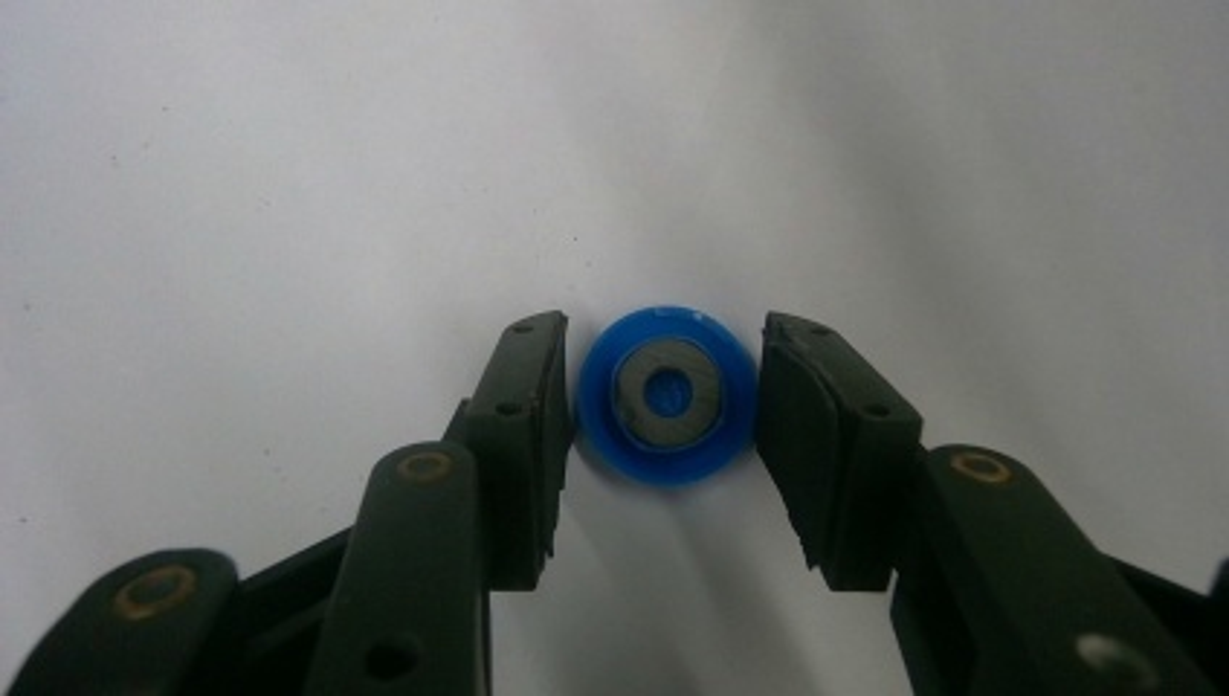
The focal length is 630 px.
required jaw opening for the small blue disc - 2.6 centimetres
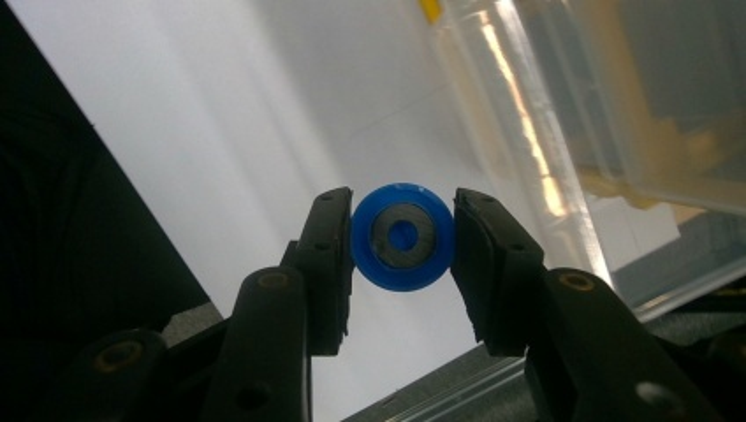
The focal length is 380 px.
required jaw opening for the blue disc - 2.4 centimetres
